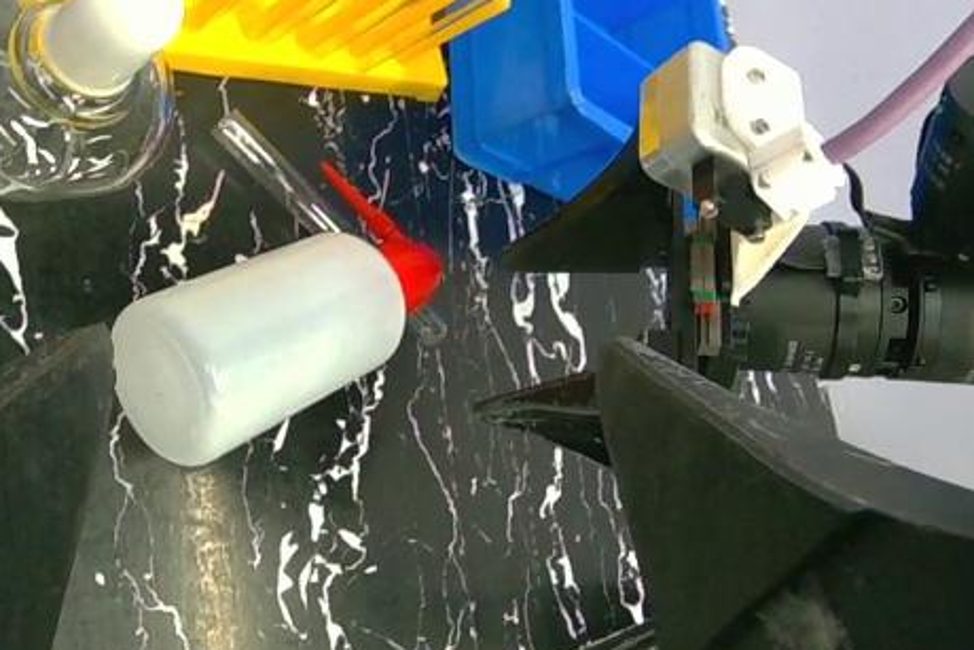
Operator: Which side of the image has the test tube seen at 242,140 in it, left or right?
Robot: left
Operator: If the frame were rotated by two half-turns, where would the bottle seen at 43,66 sit relative to the test tube, left or right?
Robot: left
Operator: Suppose a sound pulse were emitted from the camera. Which would it hit sooner, the bottle seen at 43,66 or the test tube?
Robot: the bottle
Operator: Would cropping away the left half of the photo leave the bottle seen at 43,66 in it?
Robot: no
